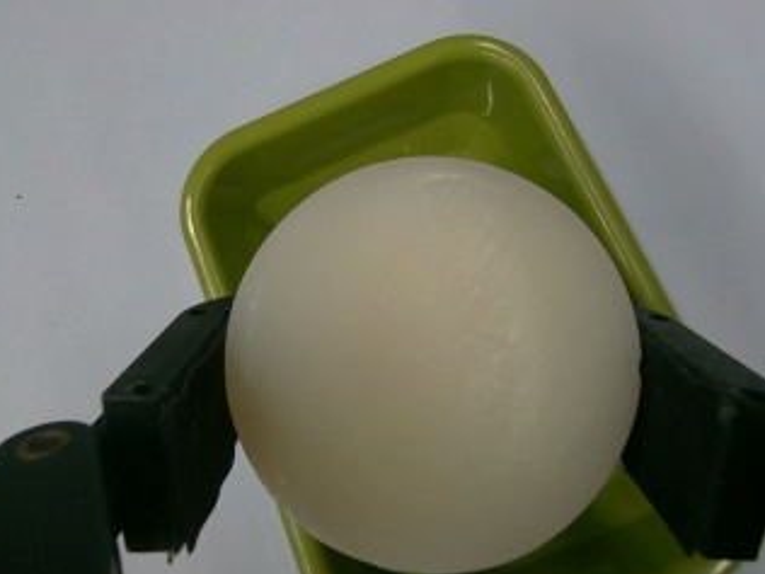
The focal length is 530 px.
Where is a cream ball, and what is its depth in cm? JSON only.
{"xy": [434, 337], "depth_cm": 7.2}
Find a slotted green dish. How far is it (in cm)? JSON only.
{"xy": [458, 100], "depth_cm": 13.3}
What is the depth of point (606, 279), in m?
0.078
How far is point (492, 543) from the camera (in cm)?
7.4
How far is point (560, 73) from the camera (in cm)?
15.7
